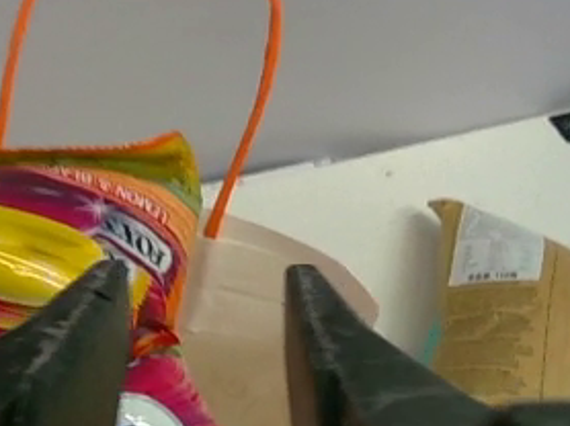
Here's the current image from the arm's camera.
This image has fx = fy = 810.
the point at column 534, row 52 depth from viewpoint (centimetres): 67.7
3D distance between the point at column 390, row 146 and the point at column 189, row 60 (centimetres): 26.9
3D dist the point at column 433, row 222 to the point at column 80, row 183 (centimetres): 47.1
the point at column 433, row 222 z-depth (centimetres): 66.4
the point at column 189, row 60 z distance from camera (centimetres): 48.3
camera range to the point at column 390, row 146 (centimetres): 70.5
